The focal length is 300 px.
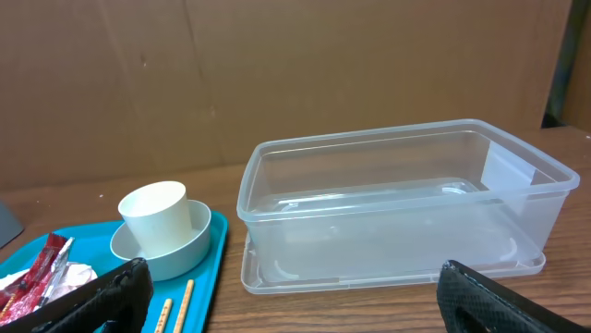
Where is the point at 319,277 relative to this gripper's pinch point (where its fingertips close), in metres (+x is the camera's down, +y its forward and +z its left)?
(0.087, 0.231, -0.029)

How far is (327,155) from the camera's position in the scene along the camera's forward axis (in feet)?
1.45

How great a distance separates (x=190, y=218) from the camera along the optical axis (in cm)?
39.8

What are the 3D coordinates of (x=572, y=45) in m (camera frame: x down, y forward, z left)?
(-0.224, 0.560, -0.525)

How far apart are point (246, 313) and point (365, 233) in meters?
0.14

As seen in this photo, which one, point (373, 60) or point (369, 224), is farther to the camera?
point (373, 60)

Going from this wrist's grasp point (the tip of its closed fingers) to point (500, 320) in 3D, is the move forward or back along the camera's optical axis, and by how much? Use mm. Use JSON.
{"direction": "back", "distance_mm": 28}

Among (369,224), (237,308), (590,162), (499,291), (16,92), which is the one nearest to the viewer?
(499,291)

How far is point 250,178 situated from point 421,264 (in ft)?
0.68

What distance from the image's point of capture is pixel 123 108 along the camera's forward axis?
1.974 ft

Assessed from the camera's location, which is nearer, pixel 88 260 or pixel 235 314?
pixel 235 314

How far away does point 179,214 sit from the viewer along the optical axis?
13.38 inches

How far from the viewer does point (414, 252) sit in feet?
1.00

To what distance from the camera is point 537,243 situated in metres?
0.30

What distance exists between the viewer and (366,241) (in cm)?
29.5

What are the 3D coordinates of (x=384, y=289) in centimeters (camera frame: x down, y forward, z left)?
(12.6, 30.5, -9.4)

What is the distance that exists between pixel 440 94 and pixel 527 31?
0.575 ft

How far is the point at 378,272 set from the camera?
318 millimetres

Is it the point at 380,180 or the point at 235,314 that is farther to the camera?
the point at 380,180

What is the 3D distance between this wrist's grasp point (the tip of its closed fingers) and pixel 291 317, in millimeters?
226

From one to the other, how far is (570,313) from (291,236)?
25.1 cm

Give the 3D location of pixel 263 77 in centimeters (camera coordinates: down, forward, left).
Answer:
(-16.8, 57.3, 5.6)

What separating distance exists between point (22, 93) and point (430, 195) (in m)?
0.78

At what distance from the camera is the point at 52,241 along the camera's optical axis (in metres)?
0.34

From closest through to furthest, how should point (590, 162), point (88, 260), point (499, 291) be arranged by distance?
point (499, 291) < point (88, 260) < point (590, 162)

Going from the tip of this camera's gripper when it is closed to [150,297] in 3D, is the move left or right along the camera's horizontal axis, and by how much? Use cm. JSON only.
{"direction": "left", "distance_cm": 4.6}

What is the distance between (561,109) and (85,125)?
98.8 cm
